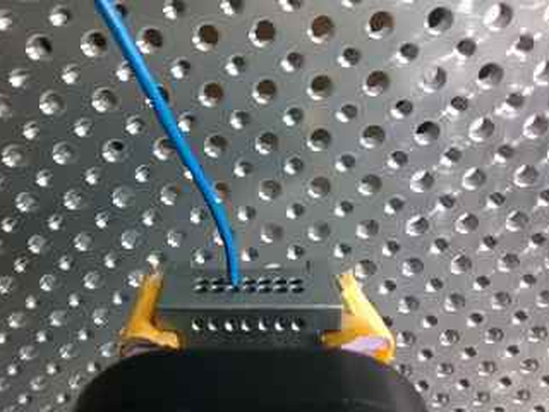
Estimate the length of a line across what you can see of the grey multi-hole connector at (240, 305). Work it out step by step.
Real size ≈ 4.1 cm
Opposite edges: (156, 306), (342, 304)
Size in the image = √((342 − 156)² + (306 − 304)²) = 186 px
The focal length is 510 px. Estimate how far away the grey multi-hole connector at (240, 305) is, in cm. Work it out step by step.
Depth = focal length × real size / size in the image = 510 × 4.1 / 186 = 11.2 cm
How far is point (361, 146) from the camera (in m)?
0.200
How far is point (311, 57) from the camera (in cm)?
18.6
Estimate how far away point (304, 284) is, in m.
0.122
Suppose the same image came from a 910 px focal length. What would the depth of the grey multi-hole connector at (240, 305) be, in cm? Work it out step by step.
Depth = focal length × real size / size in the image = 910 × 4.1 / 186 = 20.1 cm
